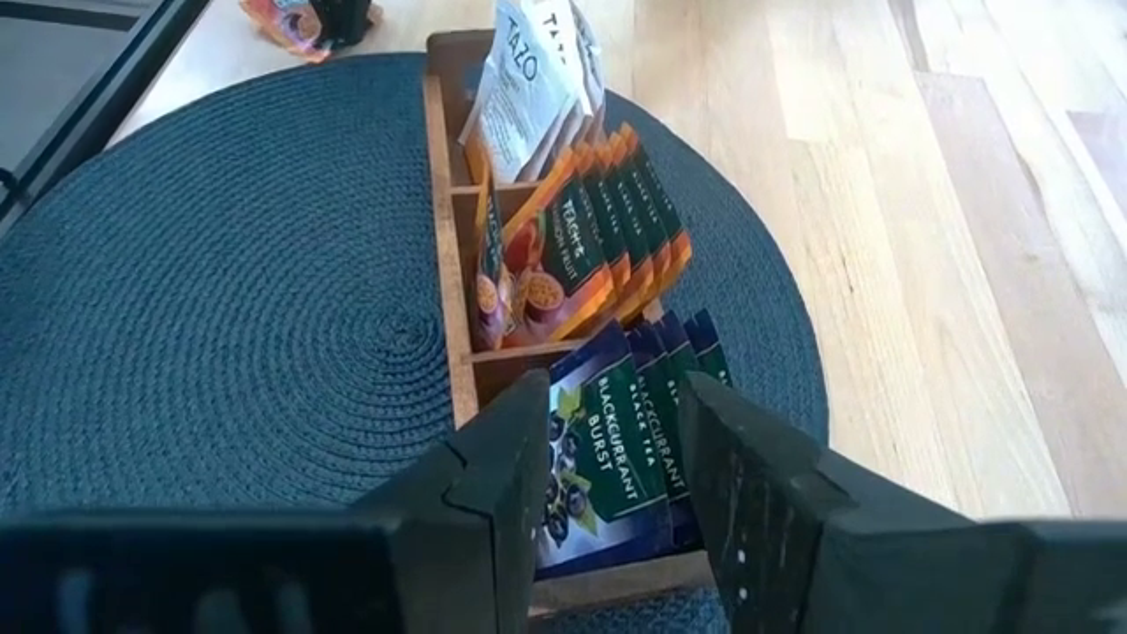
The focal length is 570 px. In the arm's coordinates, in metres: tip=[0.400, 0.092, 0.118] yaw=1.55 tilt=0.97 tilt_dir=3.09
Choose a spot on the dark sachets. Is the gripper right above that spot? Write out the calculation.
Dark sachets: pixel (618, 414)
Where the gripper would land: (591, 515)
Error right in the picture ≈ 0.007 m
Error up in the picture ≈ 0.026 m
Picture right, in the arm's axes = (cos(yaw), sin(yaw)) = (cos(1.55), sin(1.55)) = (0.021, 1.000)
Picture up, in the arm's axes = (-sin(yaw), cos(yaw)) = (-1.000, 0.021)
Move = error right · picture right + error up · picture up = 0.007 · (0.021, 1.000) + 0.026 · (-1.000, 0.021) = (-0.026, 0.008) m
Goal = tip + move = (0.400, 0.092) + (-0.026, 0.008) = (0.374, 0.100) m
Distance to move = √((-0.026)² + 0.008²) = 0.027 m
Lined up (within 0.02 m)? 0.027 ≥ 0.02, so no
